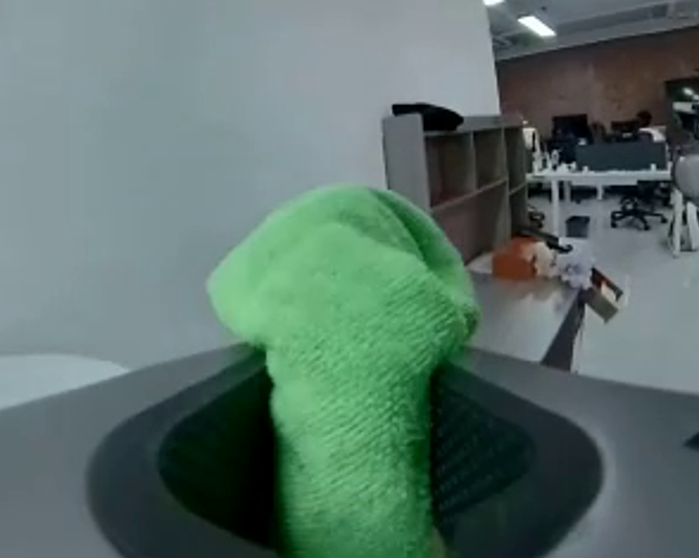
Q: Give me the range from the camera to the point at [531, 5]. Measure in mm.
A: About 3287 mm.
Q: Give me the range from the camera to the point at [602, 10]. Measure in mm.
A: About 3359 mm.
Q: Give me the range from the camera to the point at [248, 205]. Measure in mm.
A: About 696 mm.
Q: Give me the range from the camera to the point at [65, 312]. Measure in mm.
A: About 497 mm.
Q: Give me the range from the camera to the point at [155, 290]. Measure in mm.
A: About 600 mm.
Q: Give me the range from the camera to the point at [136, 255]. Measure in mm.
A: About 562 mm.
